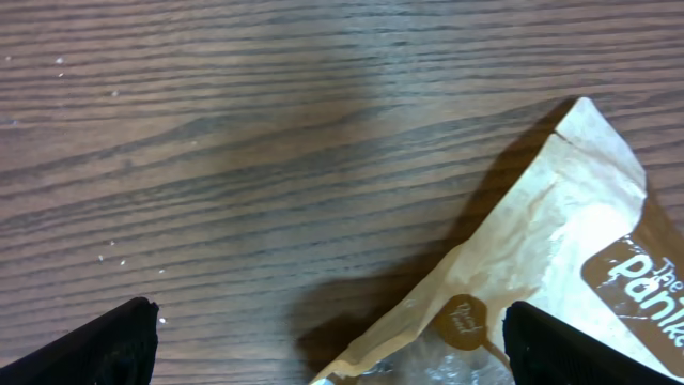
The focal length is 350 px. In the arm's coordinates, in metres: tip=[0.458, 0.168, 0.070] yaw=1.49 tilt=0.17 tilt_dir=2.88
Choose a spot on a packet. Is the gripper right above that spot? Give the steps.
Packet: at (575, 242)
Where the gripper would land: (335, 224)
Gap right in the image ≈ 0.092 m
Gap up in the image ≈ 0.005 m (as if seen from straight overhead; perspective puts the point's pixel below the landing spot)
Image right, in the arm's axes = (cos(yaw), sin(yaw)) = (cos(1.49), sin(1.49)) = (0.081, 0.997)
Image up, in the arm's axes = (-sin(yaw), cos(yaw)) = (-0.997, 0.081)
Move = gap right × image right + gap up × image up = 0.092 × (0.081, 0.997) + 0.005 × (-0.997, 0.081) = (0.002, 0.092) m
Target = tip + move = (0.458, 0.168) + (0.002, 0.092) = (0.460, 0.260) m
Distance to move = √(0.002² + 0.092²) = 0.092 m
Lined up (within 0.02 m)? 0.092 ≥ 0.02, so no
